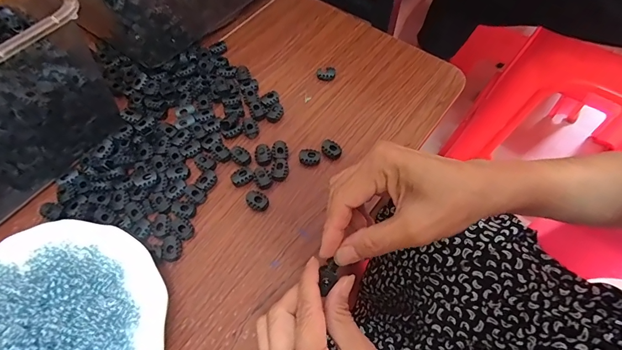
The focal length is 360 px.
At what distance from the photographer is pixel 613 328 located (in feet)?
1.088

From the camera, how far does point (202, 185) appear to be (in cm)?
35.2

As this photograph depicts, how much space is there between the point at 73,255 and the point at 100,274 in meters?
0.030

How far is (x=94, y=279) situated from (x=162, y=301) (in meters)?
0.060

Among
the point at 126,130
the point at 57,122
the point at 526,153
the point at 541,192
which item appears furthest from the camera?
the point at 526,153

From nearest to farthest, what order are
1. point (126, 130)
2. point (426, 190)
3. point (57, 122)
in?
point (426, 190) < point (57, 122) < point (126, 130)

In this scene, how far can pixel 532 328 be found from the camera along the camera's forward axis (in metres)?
0.372

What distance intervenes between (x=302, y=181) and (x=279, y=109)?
0.094m

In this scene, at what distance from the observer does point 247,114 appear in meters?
0.398

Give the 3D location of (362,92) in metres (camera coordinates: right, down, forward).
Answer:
(0.060, -0.097, 0.421)

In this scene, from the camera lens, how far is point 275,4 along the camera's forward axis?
499mm

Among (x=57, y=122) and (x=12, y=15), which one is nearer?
(x=57, y=122)

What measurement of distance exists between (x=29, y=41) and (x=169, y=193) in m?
0.161

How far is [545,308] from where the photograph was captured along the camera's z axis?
1.327 ft

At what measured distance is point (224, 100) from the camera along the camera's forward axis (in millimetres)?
406

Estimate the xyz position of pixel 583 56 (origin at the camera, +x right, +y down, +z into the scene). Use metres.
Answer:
(0.425, -0.186, 0.558)

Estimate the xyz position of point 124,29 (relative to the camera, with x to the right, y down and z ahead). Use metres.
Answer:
(-0.201, -0.156, 0.383)

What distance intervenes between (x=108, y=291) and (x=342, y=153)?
0.248m

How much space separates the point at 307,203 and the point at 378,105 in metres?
0.149

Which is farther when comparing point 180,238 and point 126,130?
point 126,130

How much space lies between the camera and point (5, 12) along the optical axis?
1.251ft

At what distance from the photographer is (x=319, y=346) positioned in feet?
0.742

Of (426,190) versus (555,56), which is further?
(555,56)
